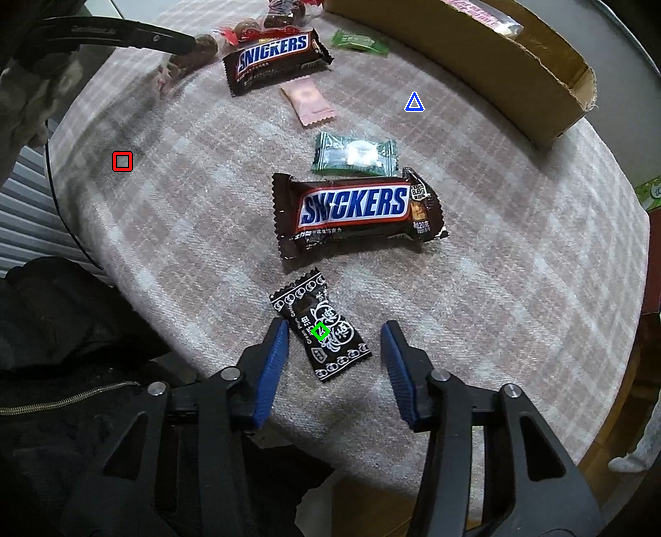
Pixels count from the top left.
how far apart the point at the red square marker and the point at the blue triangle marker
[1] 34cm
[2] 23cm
2
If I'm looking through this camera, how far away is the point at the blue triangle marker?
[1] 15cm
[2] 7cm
1
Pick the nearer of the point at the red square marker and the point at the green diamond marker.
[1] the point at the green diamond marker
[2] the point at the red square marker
1
